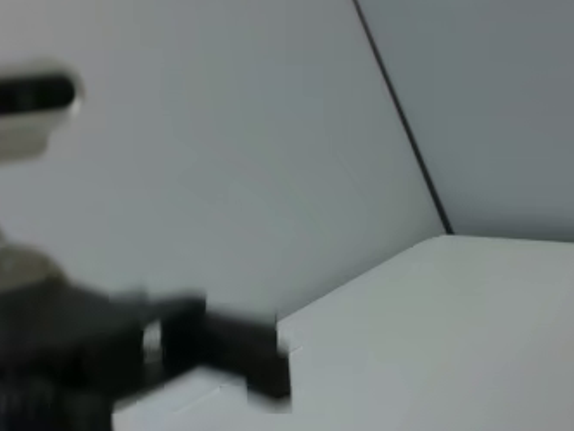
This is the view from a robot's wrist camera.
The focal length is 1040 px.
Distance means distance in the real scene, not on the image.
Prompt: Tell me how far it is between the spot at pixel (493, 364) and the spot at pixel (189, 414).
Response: It comes to 25.9cm.

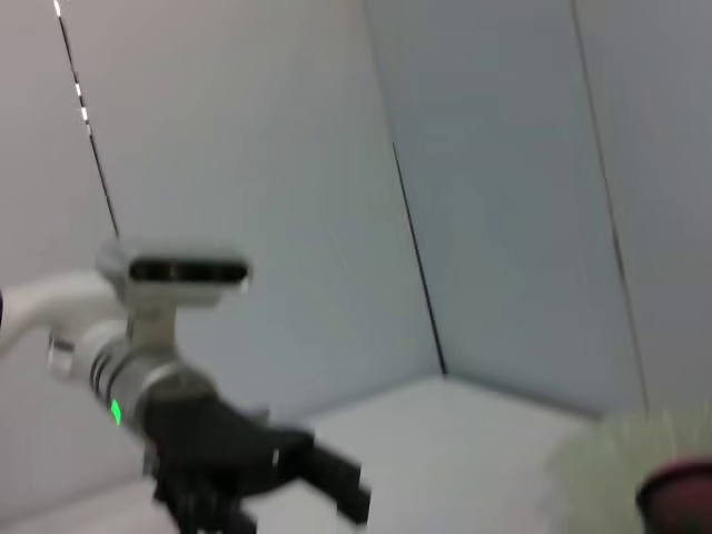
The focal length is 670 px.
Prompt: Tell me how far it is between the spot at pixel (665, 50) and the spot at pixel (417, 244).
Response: It comes to 49.8cm.

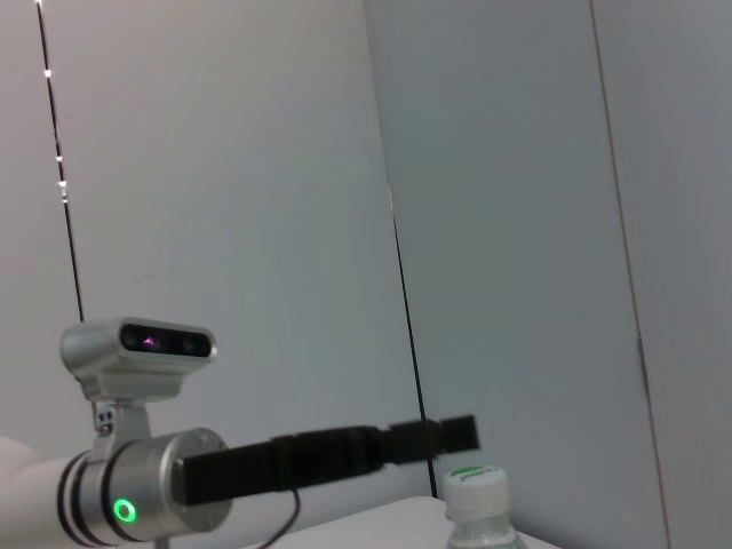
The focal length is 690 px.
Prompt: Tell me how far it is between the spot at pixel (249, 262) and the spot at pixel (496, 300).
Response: It comes to 29.9cm.

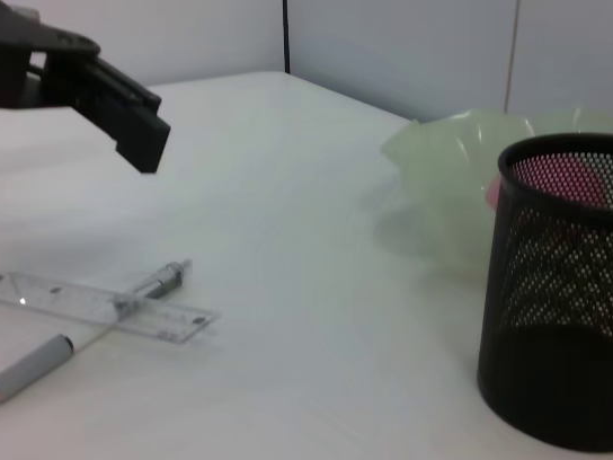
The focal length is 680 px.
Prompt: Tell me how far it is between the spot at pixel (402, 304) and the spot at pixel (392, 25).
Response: It comes to 41.2cm.

